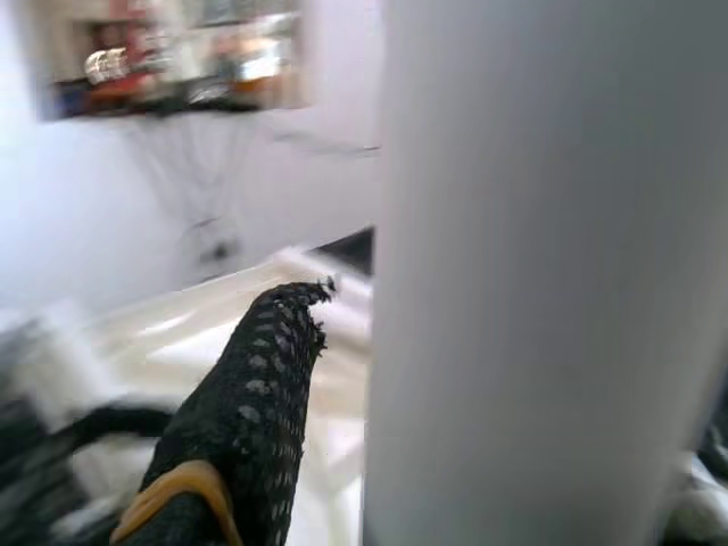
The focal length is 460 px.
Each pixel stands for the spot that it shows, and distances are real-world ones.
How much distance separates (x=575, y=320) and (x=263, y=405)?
4.3 centimetres

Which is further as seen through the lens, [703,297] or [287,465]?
[287,465]

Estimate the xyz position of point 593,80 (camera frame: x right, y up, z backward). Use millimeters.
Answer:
(18, 15, -36)

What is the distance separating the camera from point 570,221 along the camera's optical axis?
3.9 cm

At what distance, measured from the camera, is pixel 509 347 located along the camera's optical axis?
4.9cm

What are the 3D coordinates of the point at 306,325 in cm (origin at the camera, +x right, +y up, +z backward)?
(-1.1, -1.0, -8.8)

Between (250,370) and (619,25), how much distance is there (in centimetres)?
6.0

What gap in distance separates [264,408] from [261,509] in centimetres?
1.3

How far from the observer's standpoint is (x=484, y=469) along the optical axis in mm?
65

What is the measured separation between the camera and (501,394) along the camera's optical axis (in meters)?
0.05

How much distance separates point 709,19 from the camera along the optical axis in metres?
0.04

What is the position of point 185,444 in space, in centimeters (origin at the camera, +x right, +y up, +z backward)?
(-2.4, -2.3, -6.2)

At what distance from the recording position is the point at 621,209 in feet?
0.13

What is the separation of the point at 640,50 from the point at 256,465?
0.06m

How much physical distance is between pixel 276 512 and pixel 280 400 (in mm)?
15

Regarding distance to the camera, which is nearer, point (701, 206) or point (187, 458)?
point (701, 206)

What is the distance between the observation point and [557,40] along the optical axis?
3.6 cm

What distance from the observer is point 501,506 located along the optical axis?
0.215 feet

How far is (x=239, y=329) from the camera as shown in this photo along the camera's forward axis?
0.08 m

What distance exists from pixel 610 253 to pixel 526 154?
11 millimetres
